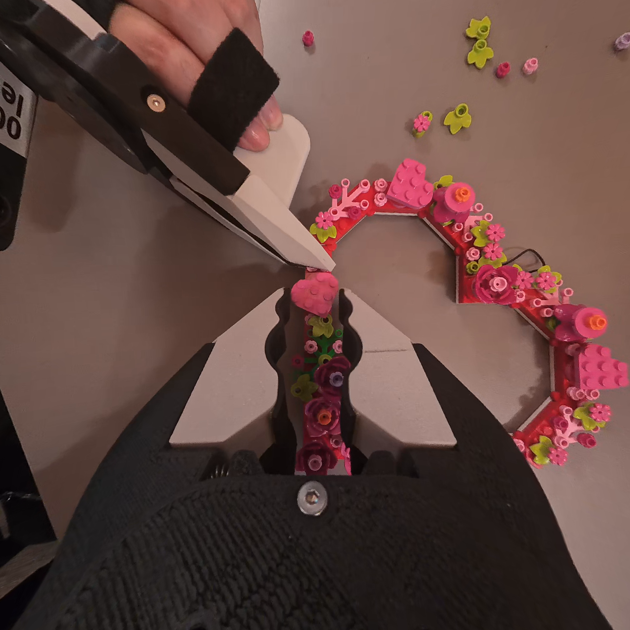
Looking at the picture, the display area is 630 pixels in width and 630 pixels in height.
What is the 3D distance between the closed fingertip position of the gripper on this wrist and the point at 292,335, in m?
0.037

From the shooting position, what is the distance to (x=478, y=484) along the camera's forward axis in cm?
5.6

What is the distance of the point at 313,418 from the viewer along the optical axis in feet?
0.470

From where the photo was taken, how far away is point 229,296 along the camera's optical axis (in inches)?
7.00

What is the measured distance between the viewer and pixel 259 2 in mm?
180

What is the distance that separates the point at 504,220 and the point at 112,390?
281 millimetres

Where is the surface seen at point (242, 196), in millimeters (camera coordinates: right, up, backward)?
(-31, 51, -113)

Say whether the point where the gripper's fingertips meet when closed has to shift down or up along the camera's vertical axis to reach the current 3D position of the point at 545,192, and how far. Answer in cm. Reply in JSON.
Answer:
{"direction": "up", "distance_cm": 6.3}

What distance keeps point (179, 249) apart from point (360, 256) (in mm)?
123

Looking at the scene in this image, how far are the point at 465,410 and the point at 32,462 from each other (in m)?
0.274

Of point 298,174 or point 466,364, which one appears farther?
point 466,364

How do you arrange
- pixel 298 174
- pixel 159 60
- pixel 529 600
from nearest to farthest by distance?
pixel 529 600 → pixel 159 60 → pixel 298 174

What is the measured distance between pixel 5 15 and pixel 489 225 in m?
0.209

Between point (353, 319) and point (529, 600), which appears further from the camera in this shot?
point (353, 319)

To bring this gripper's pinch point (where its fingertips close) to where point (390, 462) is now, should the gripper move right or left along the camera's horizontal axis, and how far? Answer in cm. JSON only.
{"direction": "right", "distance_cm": 1.7}

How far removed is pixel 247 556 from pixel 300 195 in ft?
0.584

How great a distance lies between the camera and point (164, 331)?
0.180 meters

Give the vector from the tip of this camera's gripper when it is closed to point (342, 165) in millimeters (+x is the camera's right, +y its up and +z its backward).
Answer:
(18, 85, -21)

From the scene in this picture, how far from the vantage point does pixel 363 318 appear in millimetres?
108

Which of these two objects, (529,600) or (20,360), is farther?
(20,360)

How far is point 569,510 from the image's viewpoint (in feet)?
0.518

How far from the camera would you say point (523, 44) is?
167mm

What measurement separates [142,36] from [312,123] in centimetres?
10.5

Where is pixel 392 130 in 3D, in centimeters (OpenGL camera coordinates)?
(5.0, 12.1, -17.2)

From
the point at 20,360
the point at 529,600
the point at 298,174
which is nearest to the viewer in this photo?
the point at 529,600

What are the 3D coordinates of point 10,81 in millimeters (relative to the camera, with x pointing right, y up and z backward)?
(-131, 100, -114)

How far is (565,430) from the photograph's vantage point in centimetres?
14.6
